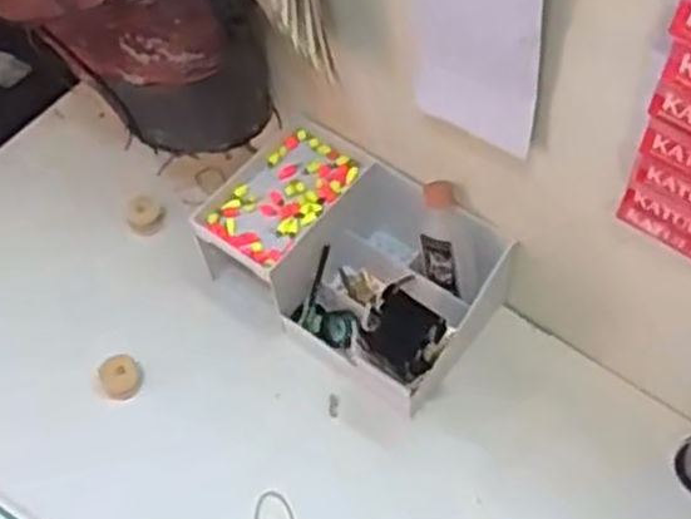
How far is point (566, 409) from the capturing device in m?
0.766

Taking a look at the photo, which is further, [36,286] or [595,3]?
[36,286]

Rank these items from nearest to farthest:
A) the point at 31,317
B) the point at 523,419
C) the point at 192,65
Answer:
1. the point at 192,65
2. the point at 523,419
3. the point at 31,317

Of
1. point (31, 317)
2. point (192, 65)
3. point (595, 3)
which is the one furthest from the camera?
point (31, 317)

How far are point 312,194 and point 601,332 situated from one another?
26.6cm

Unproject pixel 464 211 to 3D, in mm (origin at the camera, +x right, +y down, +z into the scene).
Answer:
(96, -39, 750)

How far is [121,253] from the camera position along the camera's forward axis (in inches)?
34.41

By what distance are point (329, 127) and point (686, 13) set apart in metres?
0.404

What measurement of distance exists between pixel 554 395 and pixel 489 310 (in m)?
0.090

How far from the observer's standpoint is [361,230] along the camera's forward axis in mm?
835

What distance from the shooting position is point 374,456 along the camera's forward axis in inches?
29.78

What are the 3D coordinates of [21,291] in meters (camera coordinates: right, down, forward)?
(-0.306, 0.030, 0.885)

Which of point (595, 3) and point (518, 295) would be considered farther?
point (518, 295)

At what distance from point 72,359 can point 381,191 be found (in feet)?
1.082

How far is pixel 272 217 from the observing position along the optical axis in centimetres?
77.8

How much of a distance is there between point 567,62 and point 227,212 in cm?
33.0

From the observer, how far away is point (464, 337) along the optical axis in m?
0.792

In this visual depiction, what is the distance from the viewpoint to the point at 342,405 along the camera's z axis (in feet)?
2.531

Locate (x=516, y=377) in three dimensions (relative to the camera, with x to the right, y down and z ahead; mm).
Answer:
(144, 100, 783)

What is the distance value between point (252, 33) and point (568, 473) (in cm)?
43.2

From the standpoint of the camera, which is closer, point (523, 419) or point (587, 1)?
point (587, 1)

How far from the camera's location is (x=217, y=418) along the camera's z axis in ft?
2.617

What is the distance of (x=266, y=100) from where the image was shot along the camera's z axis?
77.9 centimetres
